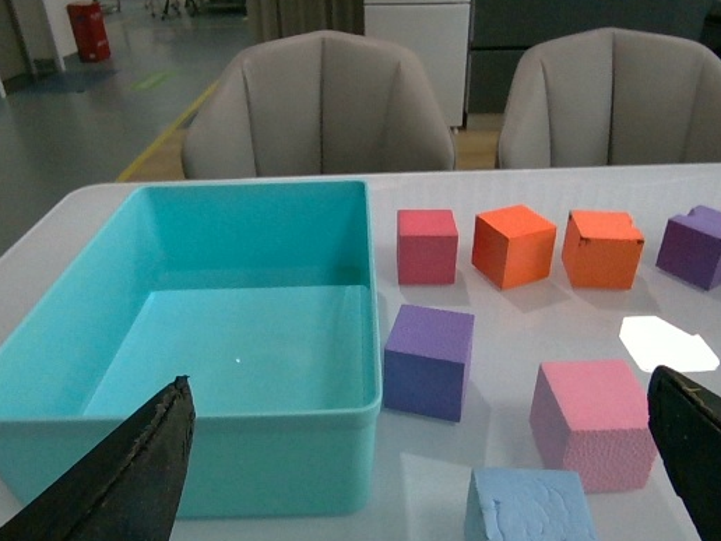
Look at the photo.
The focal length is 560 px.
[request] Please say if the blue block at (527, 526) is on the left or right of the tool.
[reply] Right
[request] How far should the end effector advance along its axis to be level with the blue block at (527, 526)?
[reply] 9.5 centimetres
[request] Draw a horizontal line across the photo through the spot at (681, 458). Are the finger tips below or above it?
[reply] Above
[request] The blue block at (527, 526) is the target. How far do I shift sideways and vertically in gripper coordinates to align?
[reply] 7.8 centimetres to the right; 18.7 centimetres down
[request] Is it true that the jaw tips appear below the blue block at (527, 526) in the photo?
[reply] No
